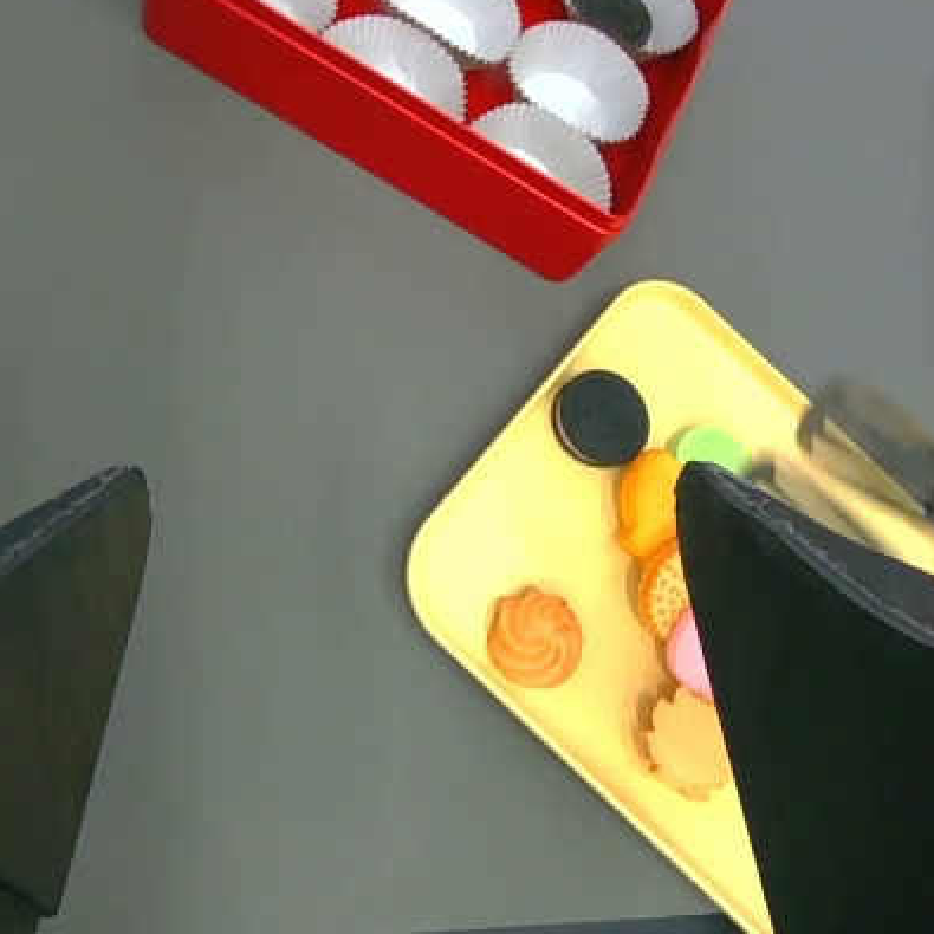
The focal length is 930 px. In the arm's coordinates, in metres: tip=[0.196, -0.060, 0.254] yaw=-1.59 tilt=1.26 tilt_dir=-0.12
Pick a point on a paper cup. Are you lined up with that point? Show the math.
Paper cup: pixel (568, 69)
Spot straight below the gripper: (238, 630)
Error right in the image ≈ 0.148 m
Error up in the image ≈ 0.289 m
Image right, in the arm's axes = (cos(yaw), sin(yaw)) = (cos(-1.59), sin(-1.59)) = (-0.019, -1.000)
Image up, in the arm's axes = (-sin(yaw), cos(yaw)) = (1.000, -0.019)
Move = error right × image right + error up × image up = 0.148 × (-0.019, -1.000) + 0.289 × (1.000, -0.019) = (0.286, -0.153) m
New position = tip + move = (0.196, -0.060) + (0.286, -0.153) = (0.482, -0.213) m
Length of the move = √(0.286² + (-0.153)²) = 0.324 m
Lined up (within 0.02 m)? 0.324 ≥ 0.02, so no
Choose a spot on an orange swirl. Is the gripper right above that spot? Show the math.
Orange swirl: pixel (537, 632)
Spot straight below the gripper: (238, 630)
Error right in the image ≈ 0.122 m
Error up in the image ≈ 0.002 m
Image right, in the arm's axes = (cos(yaw), sin(yaw)) = (cos(-1.59), sin(-1.59)) = (-0.019, -1.000)
Image up, in the arm's axes = (-sin(yaw), cos(yaw)) = (1.000, -0.019)
Move = error right × image right + error up × image up = 0.122 × (-0.019, -1.000) + 0.002 × (1.000, -0.019) = (0.000, -0.122) m
New position = tip + move = (0.196, -0.060) + (0.000, -0.122) = (0.196, -0.182) m
Length of the move = √(0.000² + (-0.122)²) = 0.122 m
Lined up (within 0.02 m)? 0.122 ≥ 0.02, so no
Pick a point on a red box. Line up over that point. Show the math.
Red box: pixel (199, 17)
Spot straight below the gripper: (238, 630)
Error right in the image ≈ -0.041 m
Error up in the image ≈ 0.258 m
Image right, in the arm's axes = (cos(yaw), sin(yaw)) = (cos(-1.59), sin(-1.59)) = (-0.019, -1.000)
Image up, in the arm's axes = (-sin(yaw), cos(yaw)) = (1.000, -0.019)
Move = error right × image right + error up × image up = -0.041 × (-0.019, -1.000) + 0.258 × (1.000, -0.019) = (0.259, 0.036) m
New position = tip + move = (0.196, -0.060) + (0.259, 0.036) = (0.455, -0.024) m
Length of the move = √(0.259² + 0.036²) = 0.261 m
Lined up before moving (within 0.02 m)? 0.261 ≥ 0.02, so no
